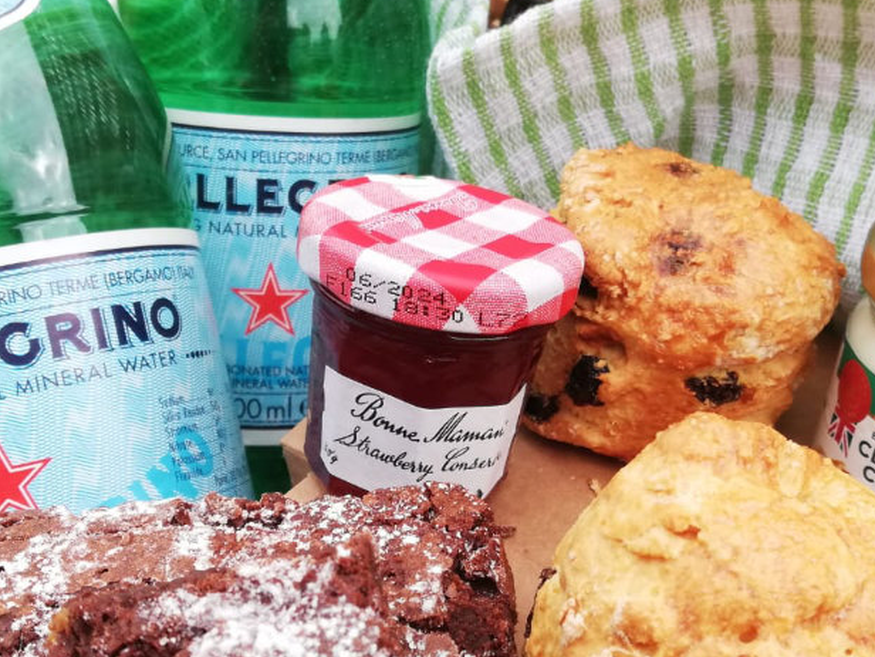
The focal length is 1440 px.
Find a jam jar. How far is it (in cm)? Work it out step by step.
Position in the image: (424, 327)
Opposite edges: (387, 484), (460, 184)
Size in the image = √((460 - 387)² + (484 - 184)²) = 309 px
Real size ≈ 4.8 cm
Distance from the camera = focal length · real size / size in the image = 1440 · 4.8 / 309 = 22.4 cm
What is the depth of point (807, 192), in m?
0.28
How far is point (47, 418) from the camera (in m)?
0.23
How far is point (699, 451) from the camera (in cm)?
19.7
